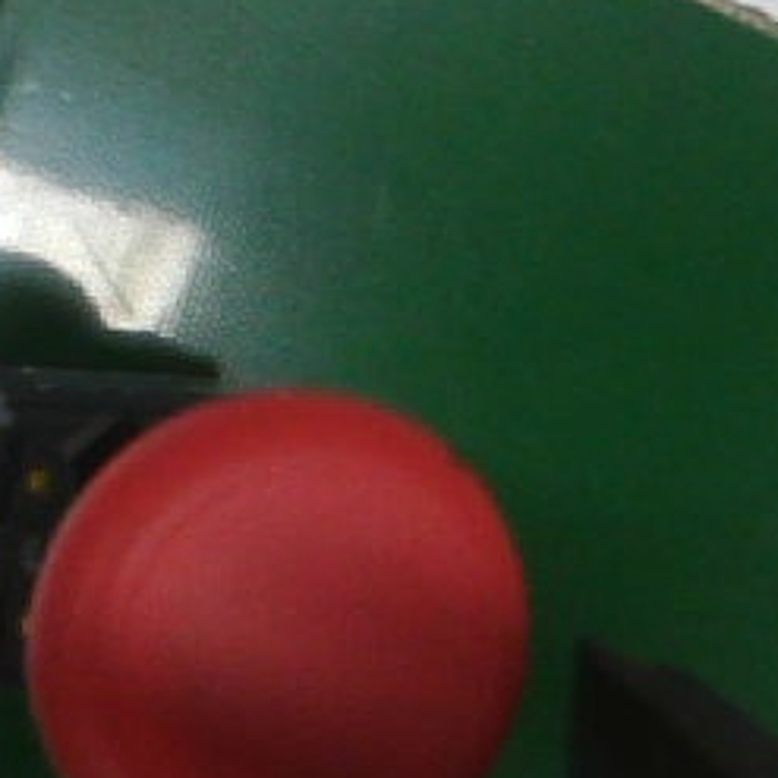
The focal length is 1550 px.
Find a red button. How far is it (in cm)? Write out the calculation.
Position in the image: (278, 640)
Endpoints: (47, 550), (506, 733)
Size in the image = √((506 - 47)² + (733 - 550)²) = 494 px
Actual size ≈ 4.0 cm
Depth = focal length × actual size / size in the image = 1550 × 4.0 / 494 = 12.6 cm
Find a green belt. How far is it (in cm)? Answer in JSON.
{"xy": [726, 300], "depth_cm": 20.4}
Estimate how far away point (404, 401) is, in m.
0.20
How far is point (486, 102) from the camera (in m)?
0.19
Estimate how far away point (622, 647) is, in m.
0.21
